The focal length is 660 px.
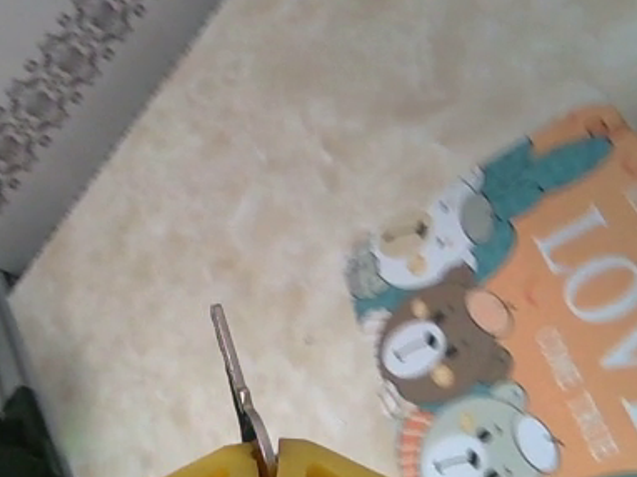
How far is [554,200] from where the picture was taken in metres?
0.256

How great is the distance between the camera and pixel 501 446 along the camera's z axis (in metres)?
0.226

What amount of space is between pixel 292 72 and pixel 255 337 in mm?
231

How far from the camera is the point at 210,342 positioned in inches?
17.58

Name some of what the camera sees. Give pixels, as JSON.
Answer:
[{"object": "key", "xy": [232, 377]}]

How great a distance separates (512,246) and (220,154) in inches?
13.30

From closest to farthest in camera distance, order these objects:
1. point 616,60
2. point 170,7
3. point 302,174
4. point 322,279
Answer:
point 616,60
point 322,279
point 302,174
point 170,7

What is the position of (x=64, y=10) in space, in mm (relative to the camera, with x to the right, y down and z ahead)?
(-267, -240, 664)

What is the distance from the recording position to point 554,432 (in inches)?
8.58

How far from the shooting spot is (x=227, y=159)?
538 millimetres

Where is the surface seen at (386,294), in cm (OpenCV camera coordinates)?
(2.8, 2.4, 28.3)

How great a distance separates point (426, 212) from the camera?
291 millimetres

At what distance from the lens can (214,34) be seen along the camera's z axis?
65.8 cm

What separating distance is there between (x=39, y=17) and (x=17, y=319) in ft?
1.026

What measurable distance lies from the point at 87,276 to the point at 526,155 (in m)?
0.443

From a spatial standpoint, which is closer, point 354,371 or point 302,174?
point 354,371

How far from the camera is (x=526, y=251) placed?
0.830ft

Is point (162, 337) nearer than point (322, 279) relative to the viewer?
No
